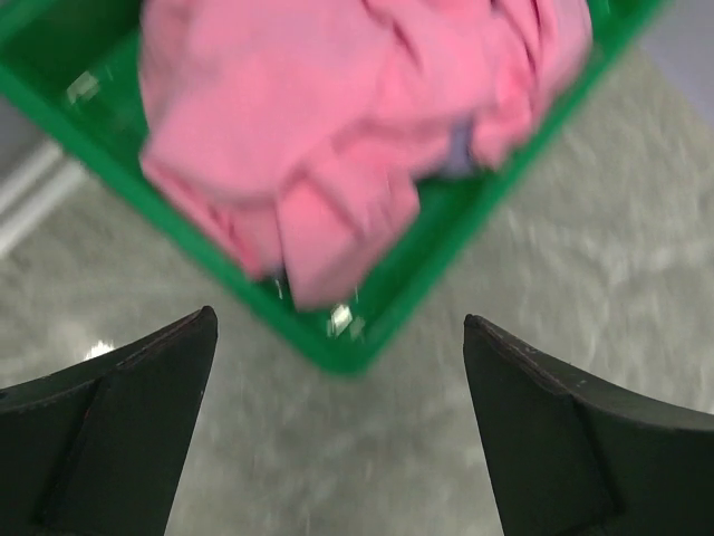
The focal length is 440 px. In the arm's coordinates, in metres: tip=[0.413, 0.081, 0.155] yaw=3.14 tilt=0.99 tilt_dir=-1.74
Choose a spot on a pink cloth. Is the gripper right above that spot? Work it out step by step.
Pink cloth: pixel (296, 114)
Where the gripper would land: (300, 316)
Gap right in the picture: about -0.010 m
Gap up in the picture: about 0.099 m
Picture right, in the arm's axes = (cos(yaw), sin(yaw)) = (cos(3.14), sin(3.14)) = (-1.000, 0.002)
Picture up, in the arm's axes = (-sin(yaw), cos(yaw)) = (-0.002, -1.000)
Move = gap right * picture right + gap up * picture up = -0.010 * (-1.000, 0.002) + 0.099 * (-0.002, -1.000) = (0.010, -0.099) m
Goal = tip + move = (0.413, 0.081) + (0.010, -0.099) = (0.423, -0.018) m
Length of the move = sqrt(0.010^2 + (-0.099)^2) = 0.100 m
Lined up (within 0.02 m)? 0.100 >= 0.02, so no
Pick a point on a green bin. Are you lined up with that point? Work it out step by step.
Green bin: pixel (68, 50)
Where the gripper would land: (300, 316)
Gap right in the picture: about -0.131 m
Gap up in the picture: about 0.145 m
Picture right, in the arm's axes = (cos(yaw), sin(yaw)) = (cos(3.14), sin(3.14)) = (-1.000, 0.002)
Picture up, in the arm's axes = (-sin(yaw), cos(yaw)) = (-0.002, -1.000)
Move = gap right * picture right + gap up * picture up = -0.131 * (-1.000, 0.002) + 0.145 * (-0.002, -1.000) = (0.131, -0.145) m
Goal = tip + move = (0.413, 0.081) + (0.131, -0.145) = (0.544, -0.064) m
Length of the move = sqrt(0.131^2 + (-0.145)^2) = 0.195 m
Lined up (within 0.02 m)? 0.195 >= 0.02, so no
